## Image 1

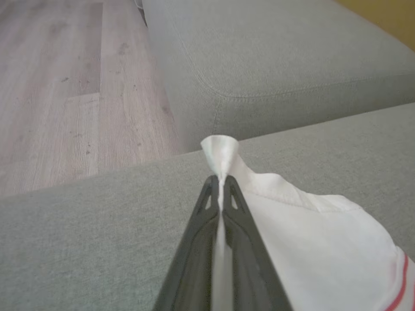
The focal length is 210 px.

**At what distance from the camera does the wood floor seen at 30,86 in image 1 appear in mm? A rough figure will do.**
926 mm

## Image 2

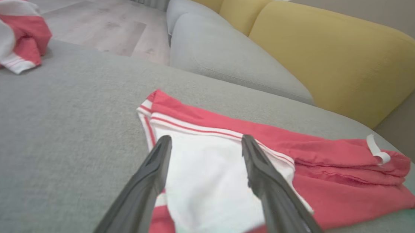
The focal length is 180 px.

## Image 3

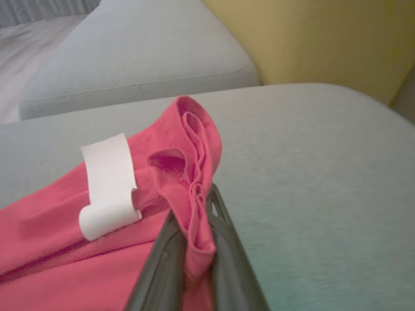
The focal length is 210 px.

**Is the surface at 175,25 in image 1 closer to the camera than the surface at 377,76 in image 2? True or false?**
true

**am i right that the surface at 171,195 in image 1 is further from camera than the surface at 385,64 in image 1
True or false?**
false

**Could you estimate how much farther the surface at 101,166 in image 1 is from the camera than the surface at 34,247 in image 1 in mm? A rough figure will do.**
501 mm

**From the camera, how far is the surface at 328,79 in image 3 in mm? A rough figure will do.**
455 mm

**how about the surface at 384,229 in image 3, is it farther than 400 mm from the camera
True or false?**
false

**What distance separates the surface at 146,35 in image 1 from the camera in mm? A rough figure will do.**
1248 mm

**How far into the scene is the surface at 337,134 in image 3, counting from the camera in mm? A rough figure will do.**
240 mm

